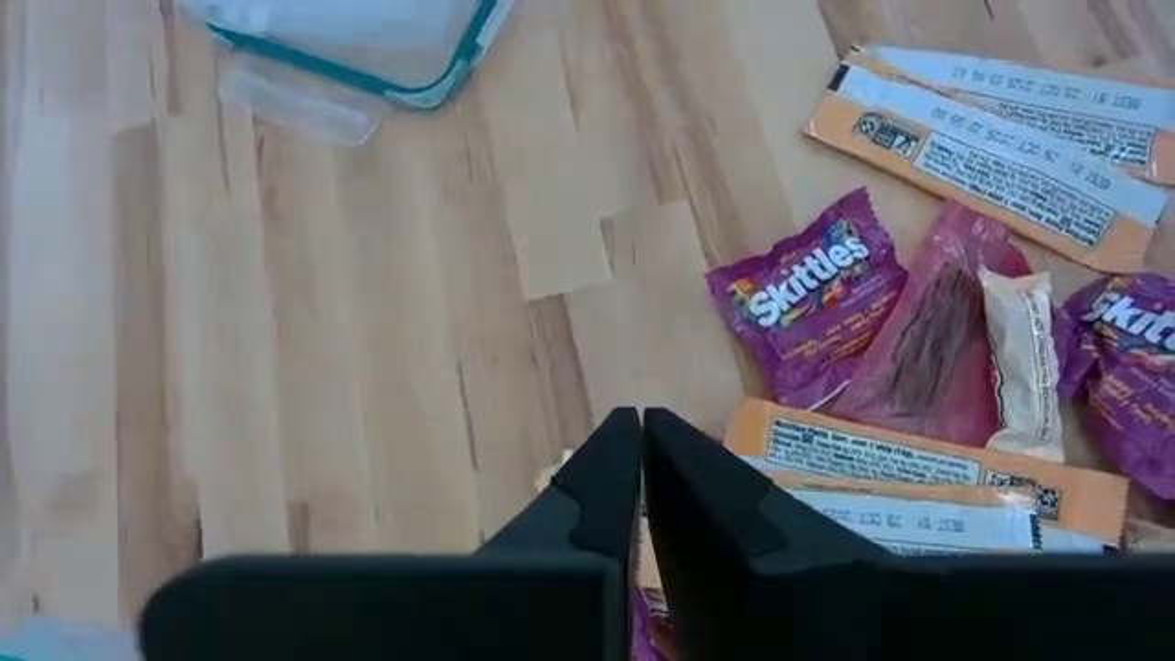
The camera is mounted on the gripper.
A grasp on the purple packet located at (805, 296) requires a jaw opening of about 74 millimetres.
The distance between the lens and the purple packet located at (805, 296) is 252 millimetres.
